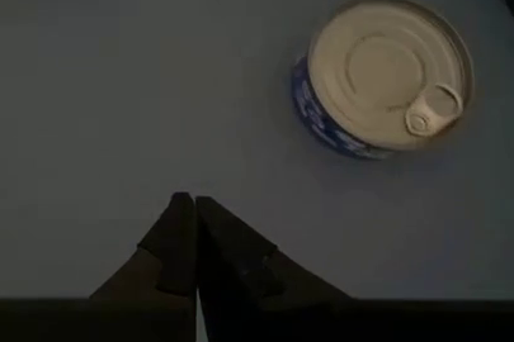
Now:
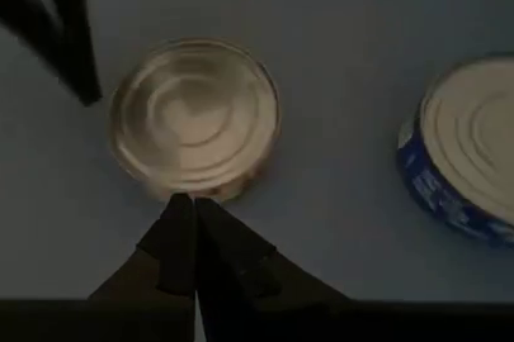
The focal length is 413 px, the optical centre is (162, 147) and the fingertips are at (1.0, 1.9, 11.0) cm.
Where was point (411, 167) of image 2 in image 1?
[300, 94]
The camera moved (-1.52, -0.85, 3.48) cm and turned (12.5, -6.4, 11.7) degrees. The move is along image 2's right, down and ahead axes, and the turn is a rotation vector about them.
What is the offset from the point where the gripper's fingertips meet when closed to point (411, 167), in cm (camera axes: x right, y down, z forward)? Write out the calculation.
In image 1: (300, 94)
Lens distortion: small
Corrected for the turn = (300, 94) rotated by (-12.5, 6.4, -11.7) degrees = (346, 151)
Disparity in x = 346 - 411 = -65 px
Pixels from centre = 346 - 162 = 184 px
Depth = (focal length × move right - pixels from centre × move ahead) / disparity = (413 × (-1.52) - 184 × 3.48) / (-65) = (-627.76 - 640.32) / (-65) = -1268.08 / (-65) = 19.5 cm
Right of the camera ≈ 11.9 cm
Down from the camera ≈ 1.0 cm
From the fingertips = (right, down, depth) - fingertips = (11.9, 1.0, 19.5) - (1.0, 1.9, 11.0) = (10.9, -0.9, 8.5) cm
If I closed now, would that point be between the fingertips? no
